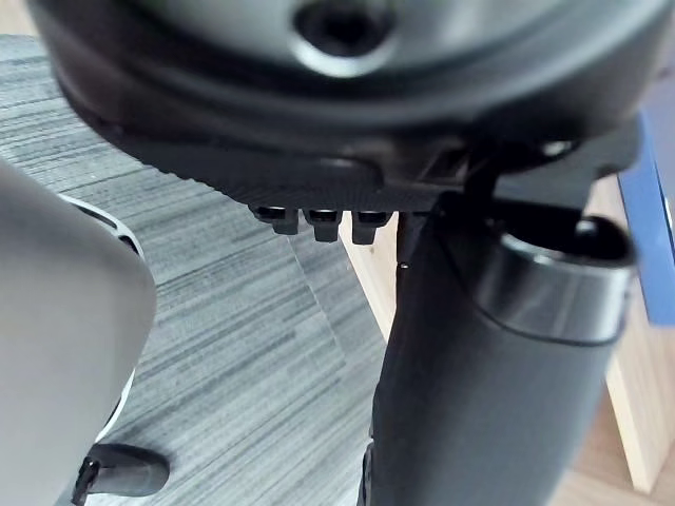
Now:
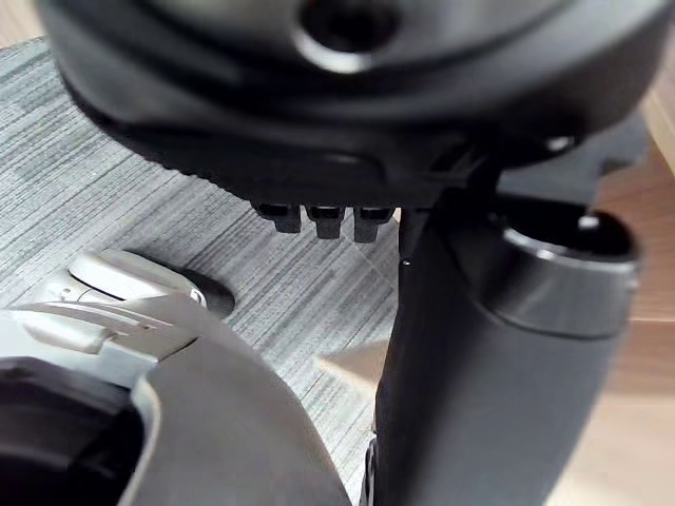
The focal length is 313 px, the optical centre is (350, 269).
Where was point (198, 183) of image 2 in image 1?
[194, 215]
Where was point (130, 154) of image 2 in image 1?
[137, 169]
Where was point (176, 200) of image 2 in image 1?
[166, 225]
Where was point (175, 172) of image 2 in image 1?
[175, 198]
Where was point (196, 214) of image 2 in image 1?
[181, 244]
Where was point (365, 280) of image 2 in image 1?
[322, 349]
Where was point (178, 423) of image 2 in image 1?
out of view
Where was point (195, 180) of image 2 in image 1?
[192, 212]
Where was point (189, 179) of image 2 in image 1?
[186, 209]
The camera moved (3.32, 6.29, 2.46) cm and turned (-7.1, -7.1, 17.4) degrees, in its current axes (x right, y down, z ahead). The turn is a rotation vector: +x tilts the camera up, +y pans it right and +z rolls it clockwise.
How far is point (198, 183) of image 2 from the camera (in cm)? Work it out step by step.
In image 1: (194, 215)
Lens distortion: small
Without the rotation = (194, 215) rotated by (7.1, 7.1, -17.4) degrees = (223, 221)
Parallax in y = 221 - 183 = 38 px
Pixels from centre = 221 - 269 = -48 px
Depth = (focal length * move down - pixels from centre * move ahead) / parallax = (313 * 6.29 - (-48) * 2.46) / 38 = (1968.77 - (-118.08)) / 38 = 2086.85 / 38 = 54.9 cm
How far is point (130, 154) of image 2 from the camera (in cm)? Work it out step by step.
In image 1: (137, 169)
Lens distortion: small
Without the rotation = (137, 169) rotated by (7.1, 7.1, -17.4) degrees = (159, 196)
Parallax in y = 196 - 154 = 42 px
Pixels from centre = 196 - 269 = -73 px
Depth = (focal length * move down - pixels from centre * move ahead) / parallax = (313 * 6.29 - (-73) * 2.46) / 42 = (1968.77 - (-179.58)) / 42 = 2148.35 / 42 = 51.2 cm
